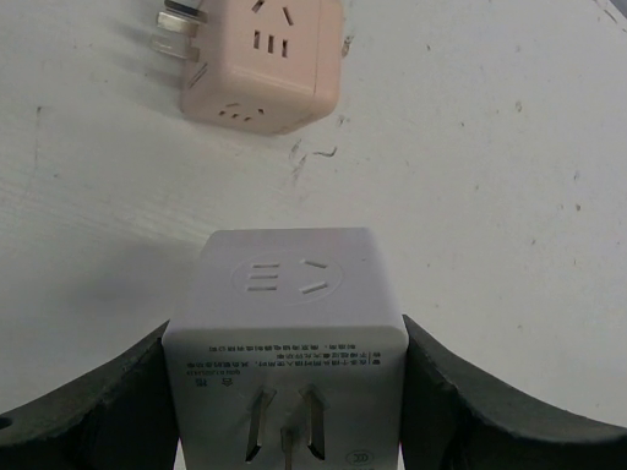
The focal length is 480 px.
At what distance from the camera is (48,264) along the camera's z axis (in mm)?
202

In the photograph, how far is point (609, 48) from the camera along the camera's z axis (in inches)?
17.29

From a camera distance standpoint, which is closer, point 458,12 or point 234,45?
point 234,45

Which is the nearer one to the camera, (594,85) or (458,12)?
(458,12)

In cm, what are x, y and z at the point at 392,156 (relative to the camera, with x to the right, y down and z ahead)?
(5.0, -5.0, 30.1)

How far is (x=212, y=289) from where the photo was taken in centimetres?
12.9

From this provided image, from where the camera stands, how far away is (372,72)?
0.29m

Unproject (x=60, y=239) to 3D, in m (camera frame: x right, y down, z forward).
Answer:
(-0.108, 0.002, 0.204)

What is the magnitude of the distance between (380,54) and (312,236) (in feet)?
0.61

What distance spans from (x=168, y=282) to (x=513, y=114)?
0.28 meters

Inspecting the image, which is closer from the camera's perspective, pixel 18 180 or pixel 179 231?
pixel 18 180

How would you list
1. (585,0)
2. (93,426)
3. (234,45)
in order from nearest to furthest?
(93,426) → (234,45) → (585,0)

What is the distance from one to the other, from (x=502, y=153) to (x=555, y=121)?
0.08 meters

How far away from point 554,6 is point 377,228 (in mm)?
269

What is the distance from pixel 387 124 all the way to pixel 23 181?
20.0cm

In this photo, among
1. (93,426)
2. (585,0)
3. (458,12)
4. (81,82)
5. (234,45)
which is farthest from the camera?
(585,0)

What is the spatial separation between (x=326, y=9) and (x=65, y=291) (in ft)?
0.55

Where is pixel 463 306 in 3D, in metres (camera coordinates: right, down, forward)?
(0.104, 0.049, 0.327)

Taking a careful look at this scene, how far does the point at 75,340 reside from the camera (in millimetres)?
205

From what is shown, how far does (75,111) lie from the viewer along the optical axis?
0.21 metres

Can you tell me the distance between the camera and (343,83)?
0.930 feet

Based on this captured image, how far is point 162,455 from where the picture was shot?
0.377ft

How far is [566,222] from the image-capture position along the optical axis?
1.291 feet
